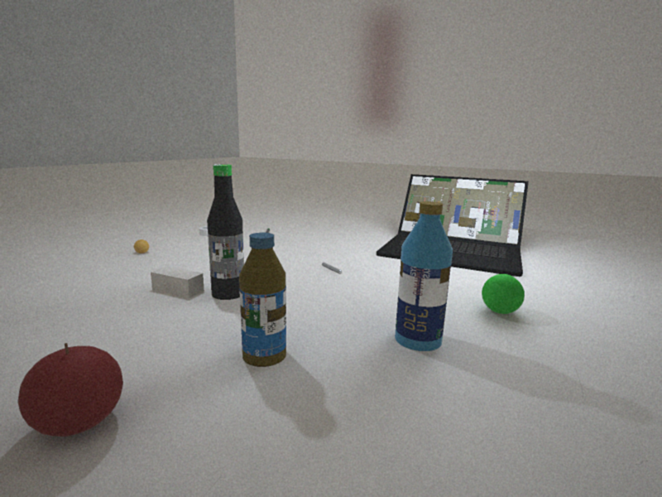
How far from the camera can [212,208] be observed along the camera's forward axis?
0.650 m

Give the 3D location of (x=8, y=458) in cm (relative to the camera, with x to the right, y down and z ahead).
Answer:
(-28.2, 18.4, 33.7)

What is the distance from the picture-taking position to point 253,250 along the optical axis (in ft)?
1.513

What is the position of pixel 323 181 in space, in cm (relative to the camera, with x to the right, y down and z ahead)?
(-5.4, -45.7, 264.3)

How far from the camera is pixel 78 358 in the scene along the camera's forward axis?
356 mm

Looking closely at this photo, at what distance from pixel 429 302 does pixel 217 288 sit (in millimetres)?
369

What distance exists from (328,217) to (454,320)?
34.06 inches

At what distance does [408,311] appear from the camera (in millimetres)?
523

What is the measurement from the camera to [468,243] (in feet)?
3.467

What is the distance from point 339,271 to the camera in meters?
0.823

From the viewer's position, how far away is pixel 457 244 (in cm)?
104.1

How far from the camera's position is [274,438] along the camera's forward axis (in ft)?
1.207

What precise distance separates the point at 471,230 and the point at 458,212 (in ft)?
0.220

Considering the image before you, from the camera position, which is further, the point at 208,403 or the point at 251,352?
the point at 251,352

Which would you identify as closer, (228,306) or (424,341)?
(424,341)

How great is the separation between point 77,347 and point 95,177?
256.0 cm

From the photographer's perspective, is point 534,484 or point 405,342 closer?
point 534,484
